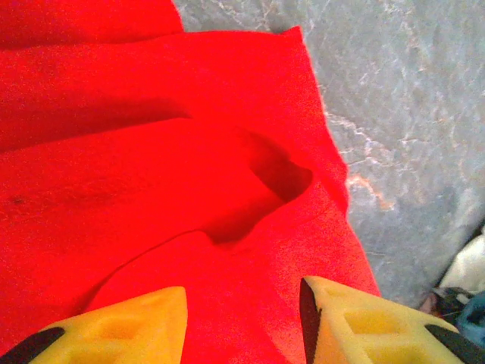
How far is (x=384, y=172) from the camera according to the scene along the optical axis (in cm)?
23.1

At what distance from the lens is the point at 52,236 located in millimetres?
109

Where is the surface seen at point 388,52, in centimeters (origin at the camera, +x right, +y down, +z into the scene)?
(9.3, -8.1, 18.4)

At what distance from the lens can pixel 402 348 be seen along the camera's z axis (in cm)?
5.7

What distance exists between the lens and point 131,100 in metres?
0.107

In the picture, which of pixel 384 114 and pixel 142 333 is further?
pixel 384 114

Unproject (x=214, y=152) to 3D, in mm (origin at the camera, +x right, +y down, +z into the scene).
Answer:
(-11, -14, 134)

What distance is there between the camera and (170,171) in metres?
0.125

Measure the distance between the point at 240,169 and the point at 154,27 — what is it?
71 mm

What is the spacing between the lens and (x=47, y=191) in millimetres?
102

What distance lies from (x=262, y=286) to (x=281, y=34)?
12.8 cm

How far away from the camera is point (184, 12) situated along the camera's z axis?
0.110 meters

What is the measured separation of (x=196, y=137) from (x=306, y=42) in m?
0.075

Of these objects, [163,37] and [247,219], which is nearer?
[163,37]

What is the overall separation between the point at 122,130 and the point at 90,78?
20mm

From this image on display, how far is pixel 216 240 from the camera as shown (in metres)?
0.149

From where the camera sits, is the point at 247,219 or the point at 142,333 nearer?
the point at 142,333
